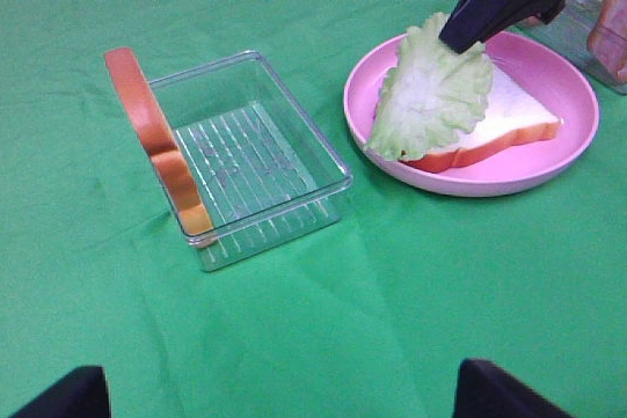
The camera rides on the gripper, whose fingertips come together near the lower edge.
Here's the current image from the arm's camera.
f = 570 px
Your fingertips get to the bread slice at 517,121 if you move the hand 20.5 centimetres right, 0.4 centimetres up and 38.5 centimetres forward.
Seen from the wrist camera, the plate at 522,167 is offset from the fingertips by 20.6 centimetres right.
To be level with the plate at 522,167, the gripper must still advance 36.6 centimetres.
